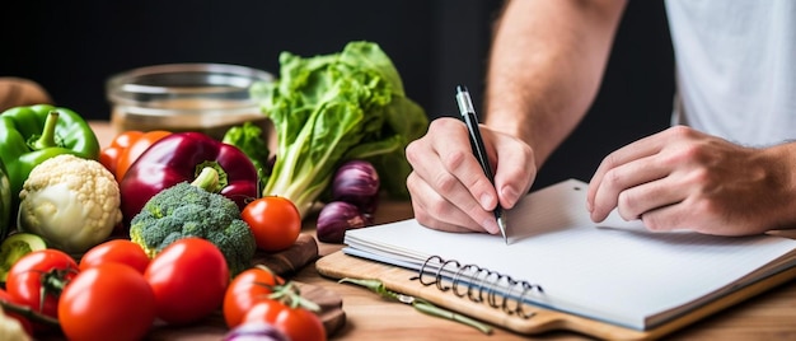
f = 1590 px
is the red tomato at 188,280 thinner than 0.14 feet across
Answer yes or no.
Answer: No.
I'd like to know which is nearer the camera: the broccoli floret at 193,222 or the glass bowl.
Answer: The broccoli floret.
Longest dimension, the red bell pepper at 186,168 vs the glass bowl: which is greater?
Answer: The glass bowl.
